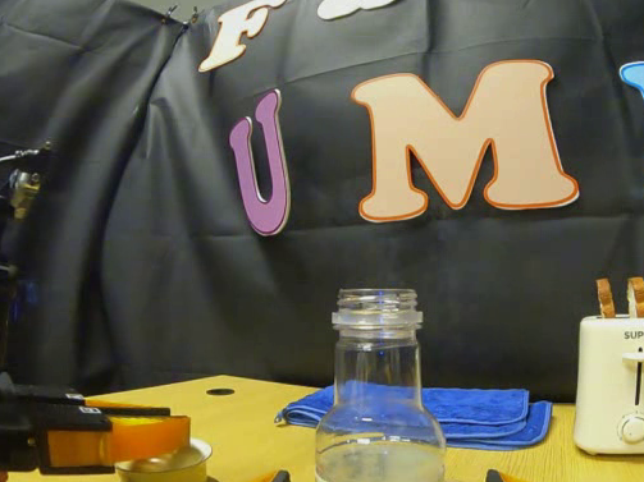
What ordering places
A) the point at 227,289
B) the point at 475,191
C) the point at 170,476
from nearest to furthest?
the point at 170,476
the point at 475,191
the point at 227,289

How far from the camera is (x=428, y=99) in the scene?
697 mm

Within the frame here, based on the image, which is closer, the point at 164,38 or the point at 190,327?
the point at 190,327

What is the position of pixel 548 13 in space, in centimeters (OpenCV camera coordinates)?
(40.1, -53.9, 59.9)

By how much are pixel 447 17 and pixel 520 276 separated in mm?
628

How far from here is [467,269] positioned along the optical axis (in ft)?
2.031

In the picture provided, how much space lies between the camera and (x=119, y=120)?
1.068m

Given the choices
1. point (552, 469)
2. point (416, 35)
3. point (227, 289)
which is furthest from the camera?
point (227, 289)

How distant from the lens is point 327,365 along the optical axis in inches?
29.54

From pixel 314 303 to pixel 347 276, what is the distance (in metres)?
0.094

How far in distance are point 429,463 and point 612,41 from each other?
81.2 cm

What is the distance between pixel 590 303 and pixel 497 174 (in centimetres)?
27.8

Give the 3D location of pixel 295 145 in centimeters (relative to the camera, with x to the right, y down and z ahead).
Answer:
(-6.3, -23.5, 86.0)

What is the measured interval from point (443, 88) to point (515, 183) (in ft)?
0.827

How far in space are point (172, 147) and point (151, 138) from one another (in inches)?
3.30

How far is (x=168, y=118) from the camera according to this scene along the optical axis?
1.103m

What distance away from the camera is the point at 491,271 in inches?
23.54

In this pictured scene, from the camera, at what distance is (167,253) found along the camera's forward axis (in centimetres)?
102.0

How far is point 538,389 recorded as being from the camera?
0.530 metres

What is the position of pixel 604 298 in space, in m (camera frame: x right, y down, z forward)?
(0.326, 0.066, 0.386)

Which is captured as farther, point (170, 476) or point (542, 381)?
point (542, 381)

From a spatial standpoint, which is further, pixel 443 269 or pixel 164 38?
pixel 164 38

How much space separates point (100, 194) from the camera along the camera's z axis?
3.184 ft
